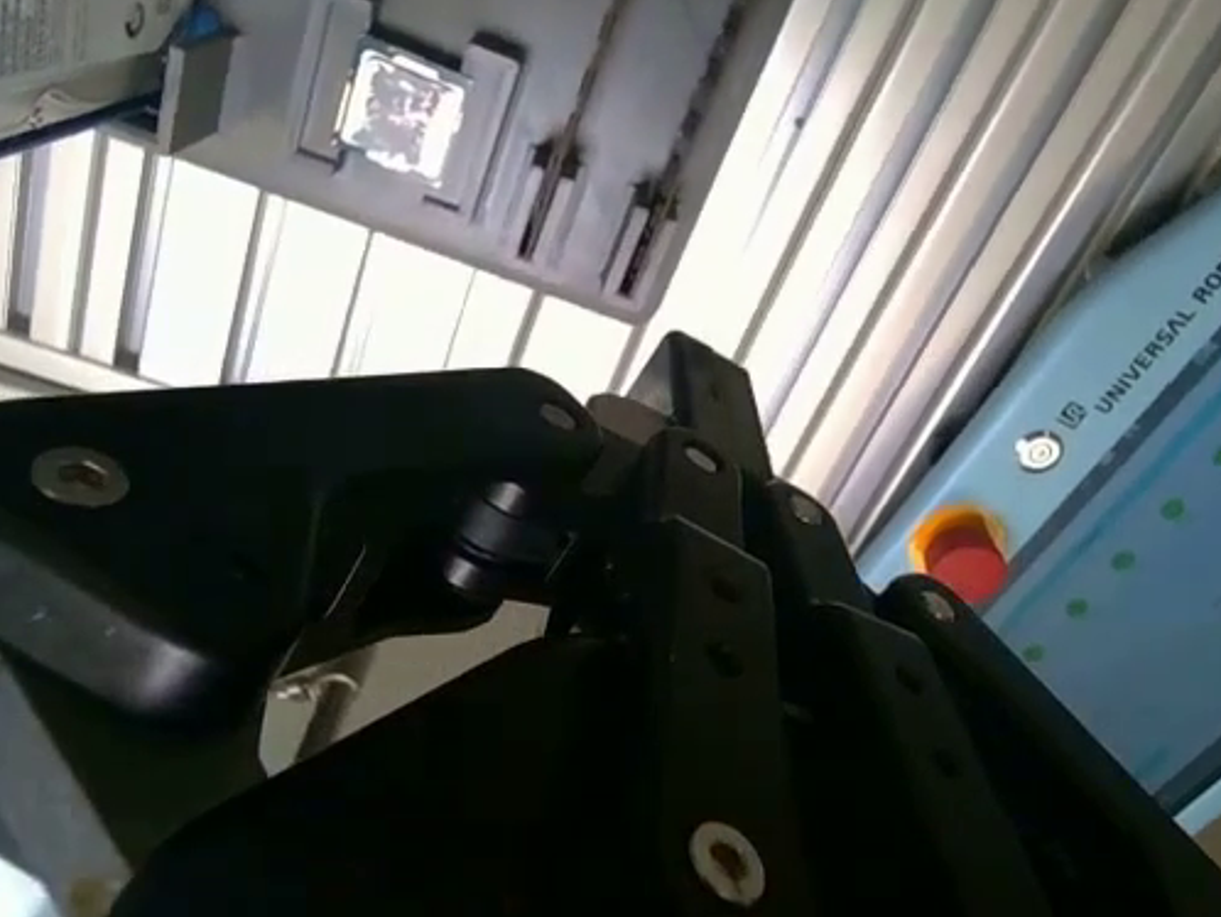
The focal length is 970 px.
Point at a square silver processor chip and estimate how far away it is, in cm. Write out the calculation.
Position in the image: (400, 118)
Endpoints: (347, 92), (458, 133)
Span in the image = √((458 − 347)² + (133 − 92)²) = 118 px
Actual span ≈ 3.6 cm
Depth = focal length × actual span ÷ span in the image = 970 × 3.6 ÷ 118 = 29.6 cm
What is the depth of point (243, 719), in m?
0.071
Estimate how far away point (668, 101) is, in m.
0.316
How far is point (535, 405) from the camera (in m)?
0.112
